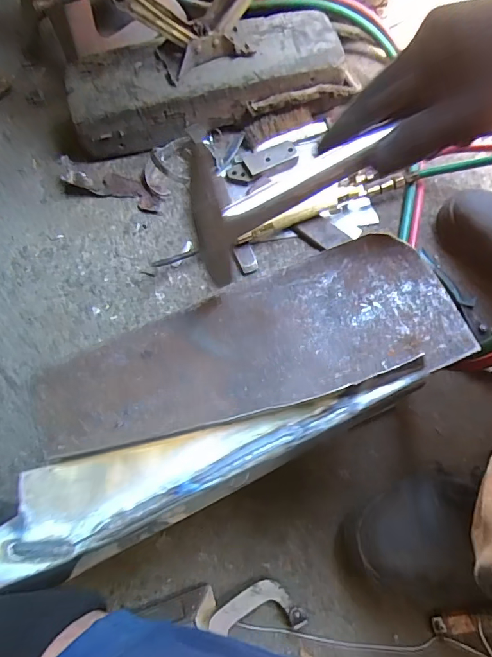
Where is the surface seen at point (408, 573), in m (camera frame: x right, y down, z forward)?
(0.163, 0.245, 0.432)

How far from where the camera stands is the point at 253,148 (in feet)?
2.301

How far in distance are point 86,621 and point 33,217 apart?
597mm

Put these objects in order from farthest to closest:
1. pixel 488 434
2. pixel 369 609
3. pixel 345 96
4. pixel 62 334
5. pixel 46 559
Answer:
1. pixel 345 96
2. pixel 62 334
3. pixel 488 434
4. pixel 369 609
5. pixel 46 559

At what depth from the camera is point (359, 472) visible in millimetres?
536

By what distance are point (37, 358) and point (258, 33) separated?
599mm

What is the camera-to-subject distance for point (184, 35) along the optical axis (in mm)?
600

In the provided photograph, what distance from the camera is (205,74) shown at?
642 millimetres

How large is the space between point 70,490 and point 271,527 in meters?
0.300

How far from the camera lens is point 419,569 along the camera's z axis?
432 mm

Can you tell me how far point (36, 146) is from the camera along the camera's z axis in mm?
734

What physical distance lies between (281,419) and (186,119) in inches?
21.79

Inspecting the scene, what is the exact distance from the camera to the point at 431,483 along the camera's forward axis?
45.6cm

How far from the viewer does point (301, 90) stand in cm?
67.7

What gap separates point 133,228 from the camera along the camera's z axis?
2.193 ft

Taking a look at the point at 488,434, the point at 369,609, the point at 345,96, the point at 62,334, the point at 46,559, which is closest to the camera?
the point at 46,559

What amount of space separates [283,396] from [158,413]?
0.299ft

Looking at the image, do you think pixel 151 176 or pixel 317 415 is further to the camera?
pixel 151 176

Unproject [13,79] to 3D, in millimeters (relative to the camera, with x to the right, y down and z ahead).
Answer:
(-431, -460, 801)

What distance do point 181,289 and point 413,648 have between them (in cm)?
51.3

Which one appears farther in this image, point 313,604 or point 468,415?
point 468,415

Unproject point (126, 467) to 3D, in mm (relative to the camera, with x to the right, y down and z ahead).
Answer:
(-82, 95, 296)
